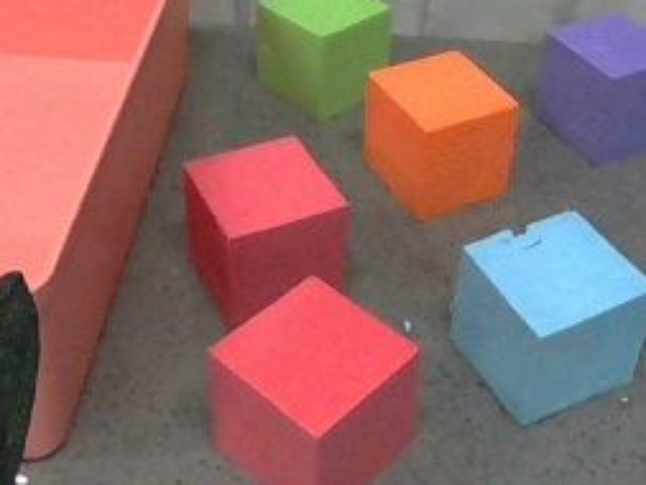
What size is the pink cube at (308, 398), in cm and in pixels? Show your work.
Real size ≈ 8.1 cm
Edge pixels: (240, 467), (382, 324)
Apparent size = √((382 - 240)² + (467 - 324)²) = 202 px
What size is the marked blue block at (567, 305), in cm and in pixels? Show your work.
Real size ≈ 8.7 cm
Edge pixels: (463, 349), (642, 275)
Apparent size = √((642 - 463)² + (349 - 275)²) = 194 px
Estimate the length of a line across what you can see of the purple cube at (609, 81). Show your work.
Real size ≈ 9.5 cm
Edge pixels: (600, 163), (618, 13)
Apparent size = √((618 - 600)² + (163 - 13)²) = 151 px
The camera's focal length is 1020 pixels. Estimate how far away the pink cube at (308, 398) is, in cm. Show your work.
Depth = focal length × real size / apparent size = 1020 × 8.1 / 202 = 40.9 cm
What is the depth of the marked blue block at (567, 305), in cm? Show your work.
Depth = focal length × real size / apparent size = 1020 × 8.7 / 194 = 45.7 cm
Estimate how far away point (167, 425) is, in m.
0.431
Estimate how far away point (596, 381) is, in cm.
44.7
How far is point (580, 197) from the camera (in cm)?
58.3
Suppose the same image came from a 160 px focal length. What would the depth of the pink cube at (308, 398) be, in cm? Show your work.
Depth = focal length × real size / apparent size = 160 × 8.1 / 202 = 6.4 cm
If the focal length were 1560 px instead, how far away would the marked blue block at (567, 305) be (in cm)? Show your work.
Depth = focal length × real size / apparent size = 1560 × 8.7 / 194 = 70.0 cm
